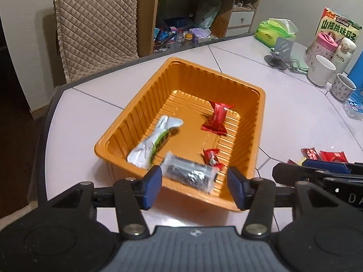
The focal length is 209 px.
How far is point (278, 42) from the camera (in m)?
0.612
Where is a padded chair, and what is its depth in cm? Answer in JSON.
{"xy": [95, 18], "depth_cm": 84.7}
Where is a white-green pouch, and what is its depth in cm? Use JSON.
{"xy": [153, 142], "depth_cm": 32.5}
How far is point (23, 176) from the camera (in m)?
0.872
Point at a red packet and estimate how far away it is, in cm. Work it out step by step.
Position in the image: (217, 117)
Opposite edges: (213, 133), (221, 103)
Size in the image = √((221 − 213)² + (133 − 103)²) = 31 px
True size ≈ 6.0 cm
Distance from the camera = focal length × true size ÷ size in the image = 209 × 6.0 ÷ 31 = 40.5 cm
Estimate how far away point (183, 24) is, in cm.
131.0
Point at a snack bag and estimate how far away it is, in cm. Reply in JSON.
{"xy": [340, 27], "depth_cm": 64.6}
